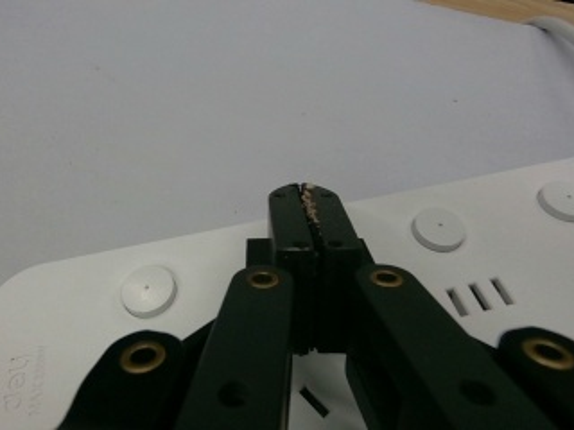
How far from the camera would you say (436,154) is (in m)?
0.187

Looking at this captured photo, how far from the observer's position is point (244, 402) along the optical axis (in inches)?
1.88

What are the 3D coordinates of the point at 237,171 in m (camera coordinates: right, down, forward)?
(-0.023, -0.020, 0.181)

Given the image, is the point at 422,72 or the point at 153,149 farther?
the point at 422,72

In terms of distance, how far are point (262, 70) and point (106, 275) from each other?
17.5 centimetres

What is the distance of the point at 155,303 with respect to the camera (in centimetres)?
9.9

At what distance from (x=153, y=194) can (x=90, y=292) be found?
75 millimetres

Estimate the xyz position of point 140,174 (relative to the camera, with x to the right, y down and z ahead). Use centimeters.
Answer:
(-6.9, -1.9, 18.0)

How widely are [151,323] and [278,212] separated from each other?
1.72 inches

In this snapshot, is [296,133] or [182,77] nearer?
[296,133]

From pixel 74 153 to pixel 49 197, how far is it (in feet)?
0.103

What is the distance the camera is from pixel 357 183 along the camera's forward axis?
175 millimetres

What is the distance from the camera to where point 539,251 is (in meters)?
0.113

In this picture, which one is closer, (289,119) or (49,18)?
(289,119)

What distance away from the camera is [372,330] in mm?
66

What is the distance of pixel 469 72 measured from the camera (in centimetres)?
23.6

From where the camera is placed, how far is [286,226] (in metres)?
0.087

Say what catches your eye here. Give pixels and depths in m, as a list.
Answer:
- strip [494, 257]: 0.111 m
